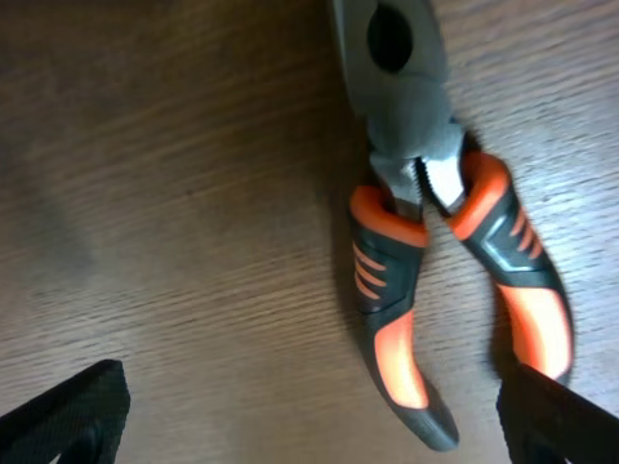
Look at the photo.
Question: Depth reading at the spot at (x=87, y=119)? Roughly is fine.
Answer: approx. 94 millimetres

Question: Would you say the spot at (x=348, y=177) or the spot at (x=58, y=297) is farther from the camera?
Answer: the spot at (x=58, y=297)

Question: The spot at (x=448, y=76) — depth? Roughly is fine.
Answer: approx. 88 millimetres

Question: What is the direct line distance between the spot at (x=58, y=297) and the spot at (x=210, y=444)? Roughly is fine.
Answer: approx. 80 millimetres

